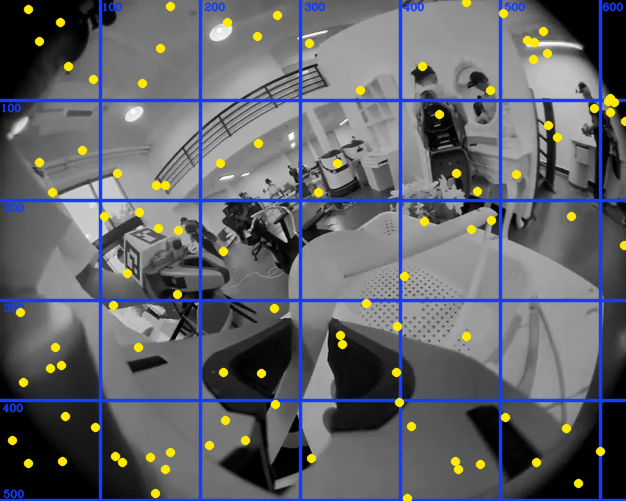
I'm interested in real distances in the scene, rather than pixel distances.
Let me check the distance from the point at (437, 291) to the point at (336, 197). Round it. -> 11 feet
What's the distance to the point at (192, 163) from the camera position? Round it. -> 11 feet
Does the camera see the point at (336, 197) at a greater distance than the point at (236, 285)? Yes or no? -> yes
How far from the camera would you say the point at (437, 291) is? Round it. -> 1 foot
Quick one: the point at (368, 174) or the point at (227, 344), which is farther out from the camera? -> the point at (368, 174)
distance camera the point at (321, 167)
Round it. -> 11 feet
